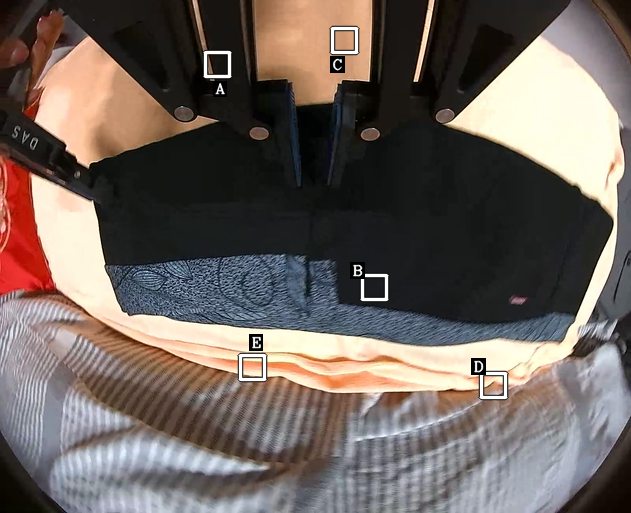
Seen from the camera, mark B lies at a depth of 205 millimeters.
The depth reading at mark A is 48 millimeters.
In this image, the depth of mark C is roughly 155 millimeters.
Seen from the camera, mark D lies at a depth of 218 millimeters.
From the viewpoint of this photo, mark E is 256 millimeters away.
